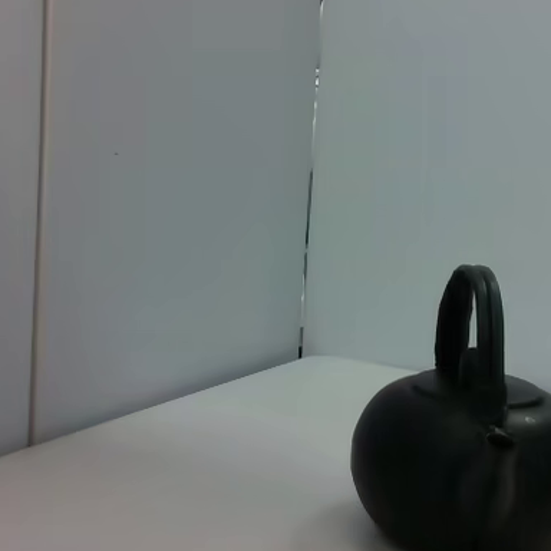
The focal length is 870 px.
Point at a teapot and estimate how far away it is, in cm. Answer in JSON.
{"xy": [474, 474], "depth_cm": 43.0}
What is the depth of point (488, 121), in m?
0.862
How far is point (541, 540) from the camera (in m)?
0.439
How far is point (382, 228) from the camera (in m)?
0.921
